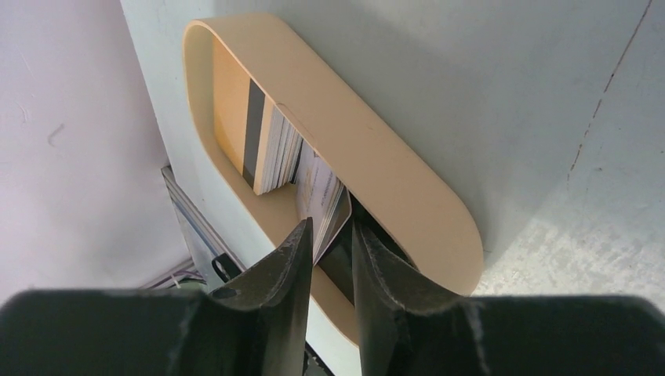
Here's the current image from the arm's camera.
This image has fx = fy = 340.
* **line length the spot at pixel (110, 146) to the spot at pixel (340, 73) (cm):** 49
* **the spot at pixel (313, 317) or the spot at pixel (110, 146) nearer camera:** spot at pixel (313, 317)
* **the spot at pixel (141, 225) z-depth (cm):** 64
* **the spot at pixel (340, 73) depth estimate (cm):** 16
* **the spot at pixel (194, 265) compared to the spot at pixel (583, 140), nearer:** spot at pixel (583, 140)
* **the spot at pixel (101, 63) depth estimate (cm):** 44
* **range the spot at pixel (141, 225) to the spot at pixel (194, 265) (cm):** 19
